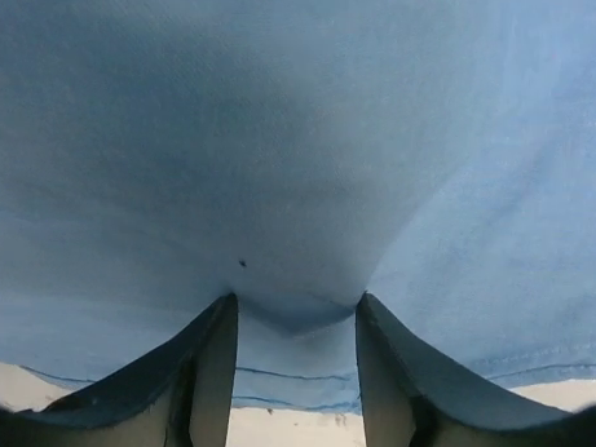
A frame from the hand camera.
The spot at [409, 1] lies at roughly 12.4 centimeters from the camera.
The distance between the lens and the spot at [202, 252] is 15.7 centimeters.
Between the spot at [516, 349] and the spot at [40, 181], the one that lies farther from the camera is the spot at [516, 349].
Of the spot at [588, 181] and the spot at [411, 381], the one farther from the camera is the spot at [588, 181].
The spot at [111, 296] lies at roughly 16.5 centimeters from the camera.
